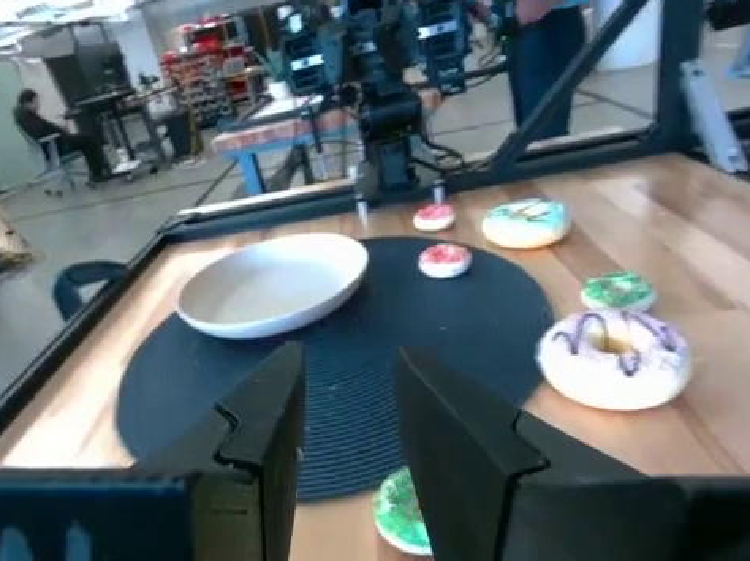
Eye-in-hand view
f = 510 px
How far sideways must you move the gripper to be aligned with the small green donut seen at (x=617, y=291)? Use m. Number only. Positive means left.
-0.221
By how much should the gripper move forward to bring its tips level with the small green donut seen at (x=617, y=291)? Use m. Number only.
0.267
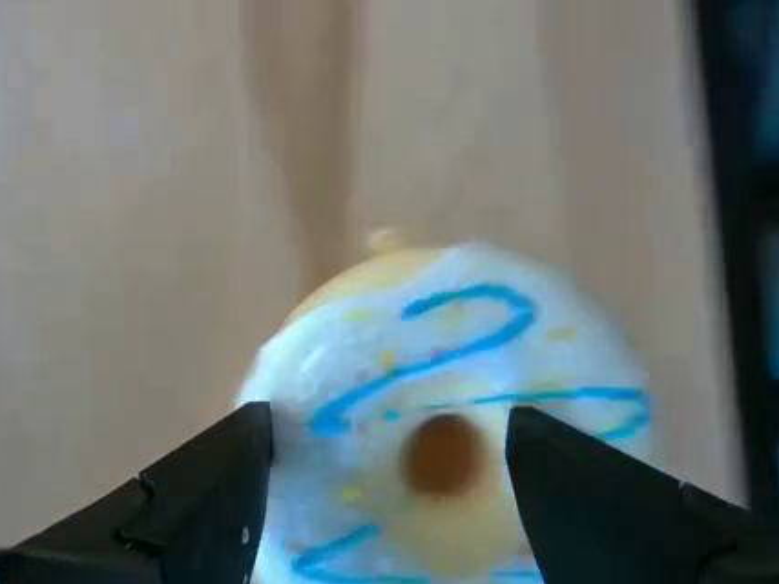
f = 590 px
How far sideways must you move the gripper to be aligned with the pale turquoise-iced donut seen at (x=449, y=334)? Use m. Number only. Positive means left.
-0.010
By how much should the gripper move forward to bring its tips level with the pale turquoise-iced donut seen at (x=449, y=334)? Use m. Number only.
0.010
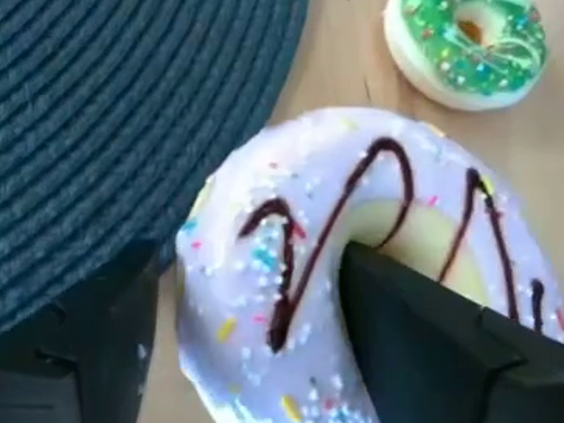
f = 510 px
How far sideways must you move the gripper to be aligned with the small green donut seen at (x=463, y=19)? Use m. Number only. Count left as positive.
-0.064
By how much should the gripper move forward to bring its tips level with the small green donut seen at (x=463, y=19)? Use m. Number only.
0.058
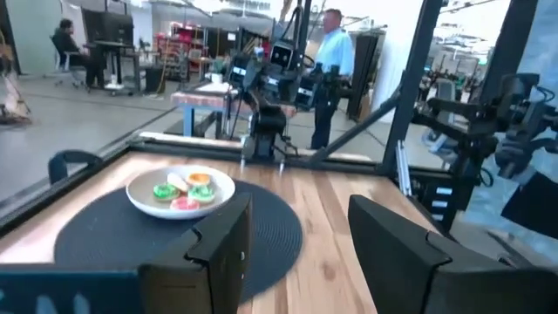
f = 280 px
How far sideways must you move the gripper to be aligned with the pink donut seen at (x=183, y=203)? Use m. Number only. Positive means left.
0.184
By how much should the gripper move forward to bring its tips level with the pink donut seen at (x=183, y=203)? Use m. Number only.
0.348
